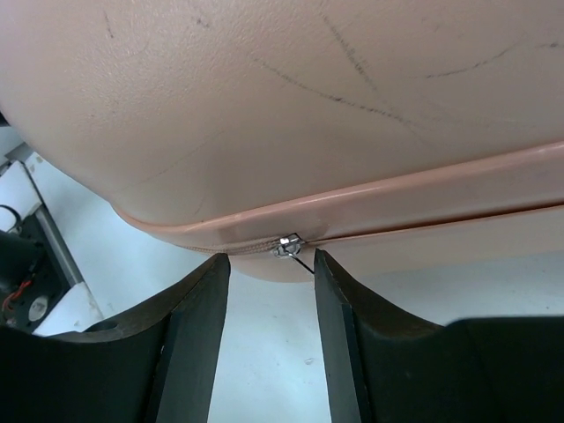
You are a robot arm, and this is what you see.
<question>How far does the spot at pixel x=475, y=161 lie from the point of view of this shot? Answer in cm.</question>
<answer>10.9 centimetres</answer>
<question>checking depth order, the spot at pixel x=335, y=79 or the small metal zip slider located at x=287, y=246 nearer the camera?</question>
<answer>The spot at pixel x=335, y=79</answer>
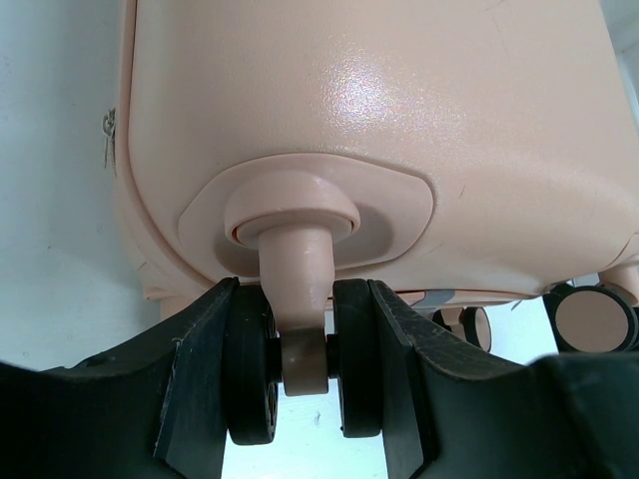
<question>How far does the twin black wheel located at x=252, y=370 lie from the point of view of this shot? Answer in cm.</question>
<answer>10.7 centimetres</answer>
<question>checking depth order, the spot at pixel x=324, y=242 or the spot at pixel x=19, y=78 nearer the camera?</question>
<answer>The spot at pixel x=324, y=242</answer>
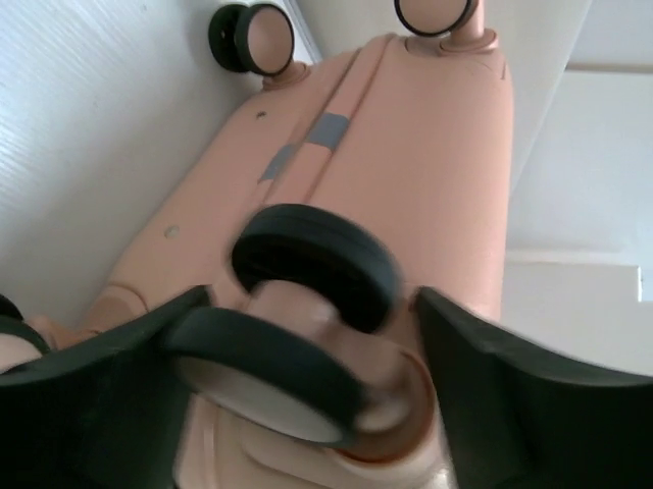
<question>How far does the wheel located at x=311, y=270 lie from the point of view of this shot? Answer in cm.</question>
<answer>11.1 centimetres</answer>
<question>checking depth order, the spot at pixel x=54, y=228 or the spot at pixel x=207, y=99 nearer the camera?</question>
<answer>The spot at pixel x=54, y=228</answer>
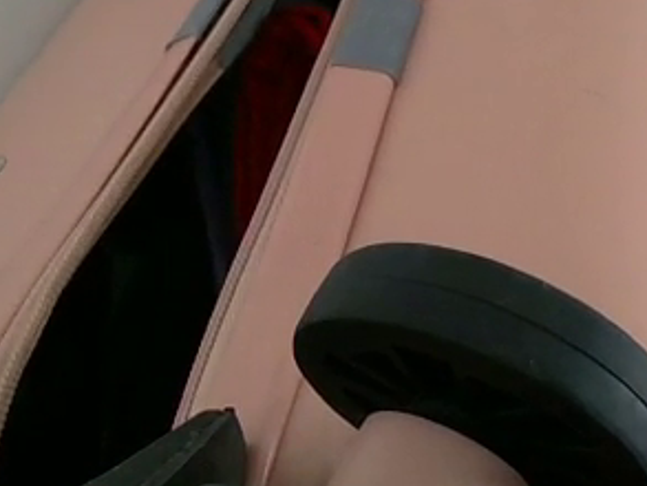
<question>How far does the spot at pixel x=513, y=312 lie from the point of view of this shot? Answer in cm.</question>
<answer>9.7 centimetres</answer>
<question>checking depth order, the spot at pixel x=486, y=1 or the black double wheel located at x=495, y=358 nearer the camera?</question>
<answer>The black double wheel located at x=495, y=358</answer>
